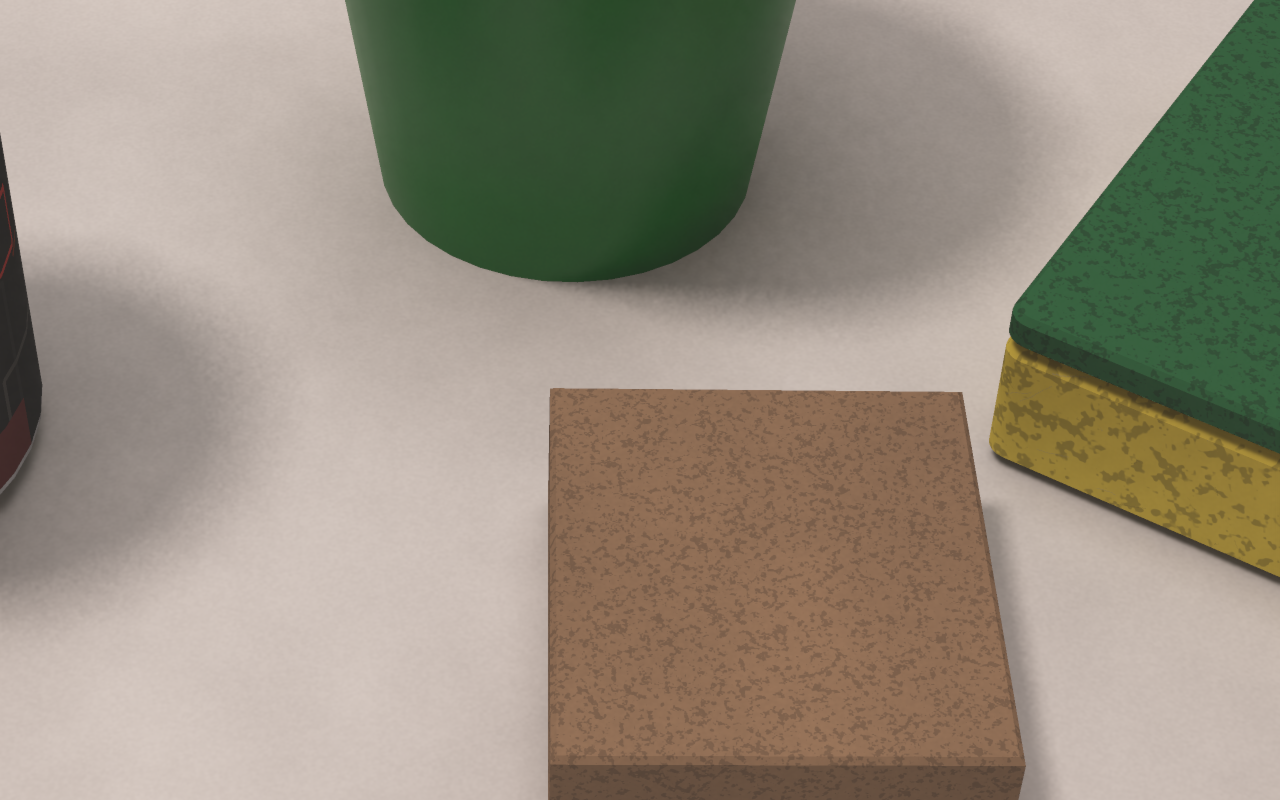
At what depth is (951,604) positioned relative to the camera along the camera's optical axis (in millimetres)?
345

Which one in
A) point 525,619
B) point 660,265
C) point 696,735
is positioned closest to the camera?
point 696,735

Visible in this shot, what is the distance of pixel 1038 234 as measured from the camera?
0.440 m

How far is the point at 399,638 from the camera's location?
369mm

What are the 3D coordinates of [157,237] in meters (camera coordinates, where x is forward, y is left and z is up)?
(0.431, 0.081, 0.027)

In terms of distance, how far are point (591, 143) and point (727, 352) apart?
41 mm

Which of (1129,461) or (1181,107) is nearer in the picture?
(1129,461)

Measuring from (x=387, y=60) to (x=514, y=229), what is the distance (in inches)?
1.36

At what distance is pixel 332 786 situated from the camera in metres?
0.349

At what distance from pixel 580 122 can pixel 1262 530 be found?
120mm

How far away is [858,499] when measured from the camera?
358 mm

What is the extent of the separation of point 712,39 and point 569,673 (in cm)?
11.0

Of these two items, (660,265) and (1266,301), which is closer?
(1266,301)

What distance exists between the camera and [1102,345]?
375 millimetres

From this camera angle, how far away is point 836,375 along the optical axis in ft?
1.354

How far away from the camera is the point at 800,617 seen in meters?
0.342

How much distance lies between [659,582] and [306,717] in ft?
0.177

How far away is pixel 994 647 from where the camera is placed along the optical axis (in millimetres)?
339

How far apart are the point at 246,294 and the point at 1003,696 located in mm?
152

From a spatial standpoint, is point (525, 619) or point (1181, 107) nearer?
point (525, 619)

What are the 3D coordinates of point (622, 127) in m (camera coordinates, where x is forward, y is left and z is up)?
(0.400, 0.003, 0.042)

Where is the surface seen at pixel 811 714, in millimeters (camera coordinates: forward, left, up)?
(330, -22, -40)

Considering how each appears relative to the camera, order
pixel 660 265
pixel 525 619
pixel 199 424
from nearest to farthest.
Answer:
pixel 525 619
pixel 199 424
pixel 660 265
